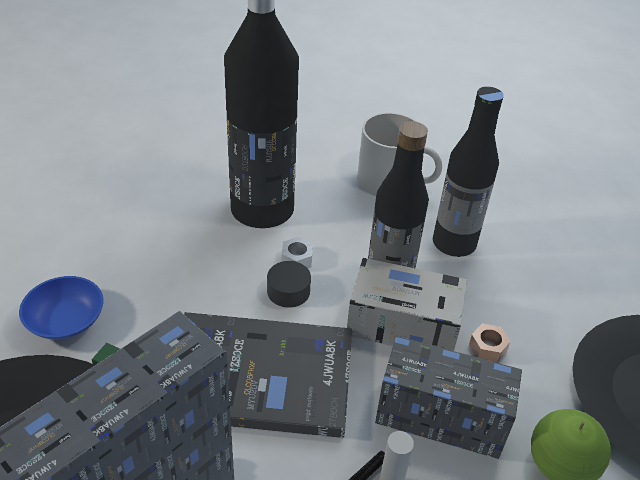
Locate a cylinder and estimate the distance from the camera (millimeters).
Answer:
(288, 284), 890 millimeters

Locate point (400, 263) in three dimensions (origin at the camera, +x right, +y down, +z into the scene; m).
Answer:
(0.095, 0.028, 0.877)

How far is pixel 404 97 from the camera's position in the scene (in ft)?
4.096

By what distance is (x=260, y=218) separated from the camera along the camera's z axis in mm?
985

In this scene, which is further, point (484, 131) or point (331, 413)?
point (484, 131)

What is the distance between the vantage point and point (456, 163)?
0.889m

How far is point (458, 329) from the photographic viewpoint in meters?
0.816

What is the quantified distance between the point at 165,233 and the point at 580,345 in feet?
1.760

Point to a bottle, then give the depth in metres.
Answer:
[401, 202], 0.818 metres

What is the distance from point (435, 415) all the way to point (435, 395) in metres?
0.032

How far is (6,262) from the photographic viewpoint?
92.9 cm

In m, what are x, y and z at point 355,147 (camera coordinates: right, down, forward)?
(0.055, -0.142, 1.140)

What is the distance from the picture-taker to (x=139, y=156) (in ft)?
3.600

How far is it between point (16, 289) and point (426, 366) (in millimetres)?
502

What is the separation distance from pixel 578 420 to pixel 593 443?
0.025m

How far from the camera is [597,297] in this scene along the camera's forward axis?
3.069 ft

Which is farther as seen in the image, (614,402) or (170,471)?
(614,402)

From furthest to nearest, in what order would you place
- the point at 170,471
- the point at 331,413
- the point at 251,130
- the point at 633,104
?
the point at 633,104
the point at 251,130
the point at 331,413
the point at 170,471

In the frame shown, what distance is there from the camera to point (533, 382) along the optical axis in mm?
835
